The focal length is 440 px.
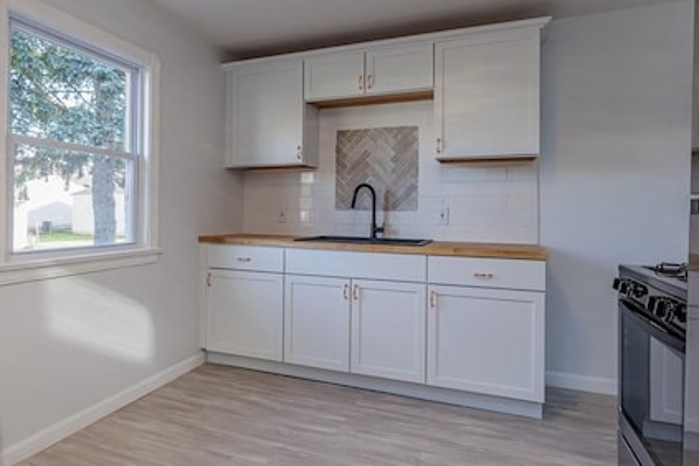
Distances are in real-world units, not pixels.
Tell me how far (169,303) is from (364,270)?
1334 mm

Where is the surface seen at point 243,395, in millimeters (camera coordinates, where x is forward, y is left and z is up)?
(2755, 679, -1013)

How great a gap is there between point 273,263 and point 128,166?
114 cm

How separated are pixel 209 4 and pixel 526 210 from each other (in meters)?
2.47

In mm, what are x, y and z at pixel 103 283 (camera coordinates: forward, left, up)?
(2347, 1388, -280)

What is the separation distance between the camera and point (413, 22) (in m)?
2.91

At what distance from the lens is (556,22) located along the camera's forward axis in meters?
2.98

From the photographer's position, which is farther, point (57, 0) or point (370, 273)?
point (370, 273)

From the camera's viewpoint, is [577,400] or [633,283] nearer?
[633,283]

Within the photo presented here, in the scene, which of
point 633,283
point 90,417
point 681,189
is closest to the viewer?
point 633,283

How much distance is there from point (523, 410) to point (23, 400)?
262cm

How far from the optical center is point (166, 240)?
2.85 m

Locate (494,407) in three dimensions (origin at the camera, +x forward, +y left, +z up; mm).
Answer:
(2747, -834, -1018)

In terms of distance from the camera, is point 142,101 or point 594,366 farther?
point 594,366

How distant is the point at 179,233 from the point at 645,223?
303 cm

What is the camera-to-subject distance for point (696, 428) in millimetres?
1121

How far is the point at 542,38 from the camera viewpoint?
118 inches

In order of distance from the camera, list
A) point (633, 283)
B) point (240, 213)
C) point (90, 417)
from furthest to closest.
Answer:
point (240, 213), point (90, 417), point (633, 283)

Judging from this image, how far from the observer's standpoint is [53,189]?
6.89 feet

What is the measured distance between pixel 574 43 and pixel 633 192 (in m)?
1.03

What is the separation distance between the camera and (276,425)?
240 centimetres

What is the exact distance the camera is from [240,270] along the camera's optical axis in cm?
313

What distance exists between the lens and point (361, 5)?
2.66 metres
